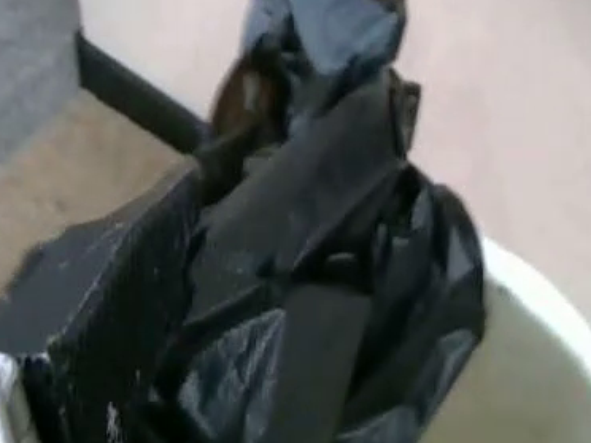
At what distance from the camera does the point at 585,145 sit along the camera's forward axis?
0.37 meters

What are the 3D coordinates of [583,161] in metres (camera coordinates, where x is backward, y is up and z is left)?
(-0.377, 0.035, -0.226)

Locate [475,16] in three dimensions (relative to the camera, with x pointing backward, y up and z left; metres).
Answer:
(-0.370, 0.116, -0.136)

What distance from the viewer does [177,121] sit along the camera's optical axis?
0.61m

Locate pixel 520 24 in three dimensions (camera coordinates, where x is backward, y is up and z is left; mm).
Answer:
(-354, 108, -165)

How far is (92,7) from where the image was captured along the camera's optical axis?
595 millimetres

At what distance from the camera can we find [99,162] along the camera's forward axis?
61.6 centimetres

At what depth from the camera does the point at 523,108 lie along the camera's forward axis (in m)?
0.39

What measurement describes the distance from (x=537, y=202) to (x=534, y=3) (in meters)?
0.14

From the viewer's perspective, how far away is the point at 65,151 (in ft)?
2.03

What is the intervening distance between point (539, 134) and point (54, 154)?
1.682 feet

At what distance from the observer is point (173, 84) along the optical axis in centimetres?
59.1

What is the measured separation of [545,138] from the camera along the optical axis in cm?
38.7

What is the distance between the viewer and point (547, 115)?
376mm
